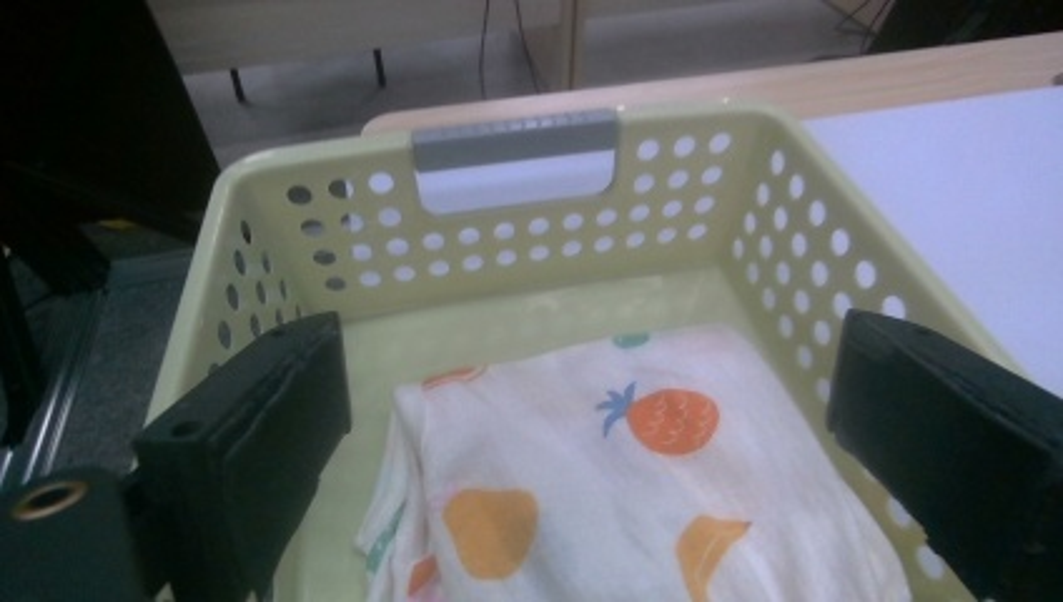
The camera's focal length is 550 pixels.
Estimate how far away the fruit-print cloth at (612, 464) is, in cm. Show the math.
Real size ≈ 15.2 cm
Opposite edges: (384, 464), (828, 464)
Size in the image = 828 − 384 = 444 px
Distance = focal length × real size / size in the image = 550 × 15.2 / 444 = 18.8 cm
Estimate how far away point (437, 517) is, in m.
0.170
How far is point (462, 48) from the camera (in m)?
1.661
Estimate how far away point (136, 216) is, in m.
1.060
